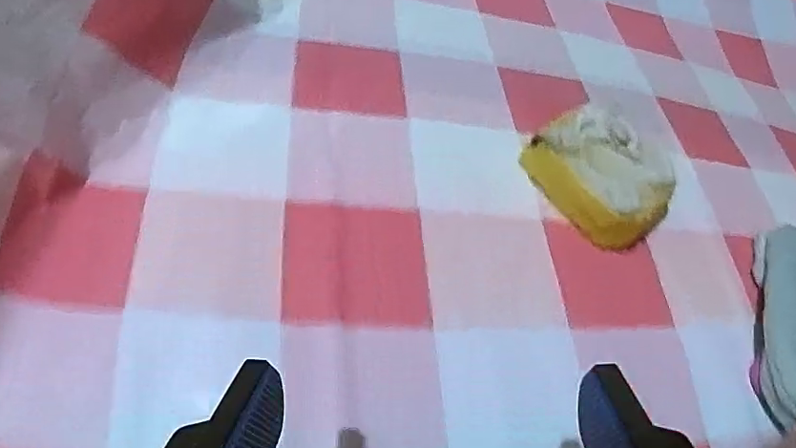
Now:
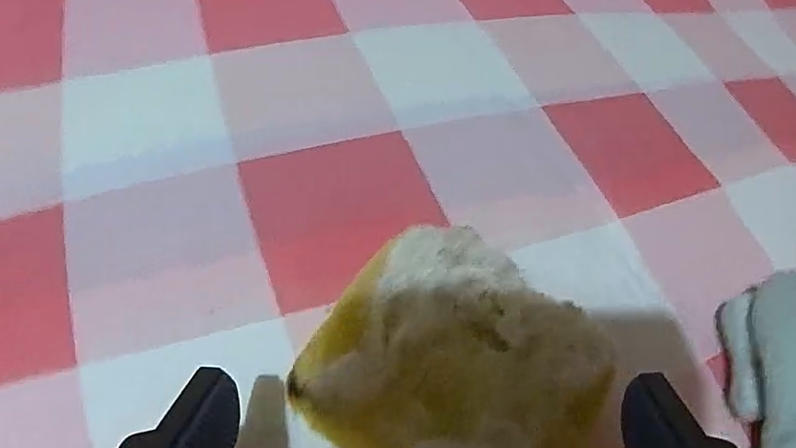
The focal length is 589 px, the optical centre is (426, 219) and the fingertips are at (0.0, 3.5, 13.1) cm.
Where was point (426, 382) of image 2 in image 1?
[593, 155]
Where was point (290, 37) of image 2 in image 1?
[524, 19]
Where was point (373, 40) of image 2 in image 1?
[569, 36]
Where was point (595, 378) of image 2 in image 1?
[667, 180]
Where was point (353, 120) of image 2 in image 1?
[557, 68]
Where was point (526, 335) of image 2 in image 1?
[644, 156]
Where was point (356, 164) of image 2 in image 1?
[557, 89]
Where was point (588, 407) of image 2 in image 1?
[666, 194]
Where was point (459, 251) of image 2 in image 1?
[616, 113]
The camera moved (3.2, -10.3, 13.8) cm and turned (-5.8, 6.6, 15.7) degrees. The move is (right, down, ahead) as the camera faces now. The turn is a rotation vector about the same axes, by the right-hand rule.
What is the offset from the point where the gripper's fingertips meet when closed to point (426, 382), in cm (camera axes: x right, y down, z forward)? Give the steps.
Same point in image 1: (593, 155)
Lens distortion: small
Without the rotation = (593, 155) rotated by (5.8, -6.6, -15.7) degrees = (494, 63)
Shift in y = 63 − 382 = -319 px
Pixels from centre = 63 − 219 = -156 px
Depth = (focal length × move down − pixels from centre × move ahead) / shift = (589 × (-10.3) − (-156) × 13.8) / (-319) = (-6066.7 − (-2152.8)) / (-319) = -3913.9 / (-319) = 12.3 cm
Right of the camera = (x − centre x) × depth / focal length = (426 − 426) × 12.3 / 589 = 0.0 cm
Down from the camera = (y − centre y) × depth / focal length = (382 − 219) × 12.3 / 589 = 3.4 cm
From the fingertips = (right, down, depth) − fingertips = (0.0, 3.4, 12.3) − (0.0, 3.5, 13.1) = (0.0, -0.1, -0.8) cm
Between the fingers? yes
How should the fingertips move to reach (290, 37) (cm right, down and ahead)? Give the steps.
Same point in image 1: (524, 19)
Lens distortion: too large to triangulate
Estimated depth ≈ 21.1 cm
Right of the camera ≈ -5.1 cm
Down from the camera ≈ -6.9 cm
From the fingertips = (right, down, depth) − fingertips = (-5.1, -6.9, 21.1) − (0.0, 3.5, 13.1) = (-5.1, -10.4, 8.0) cm
Between the fingers? no
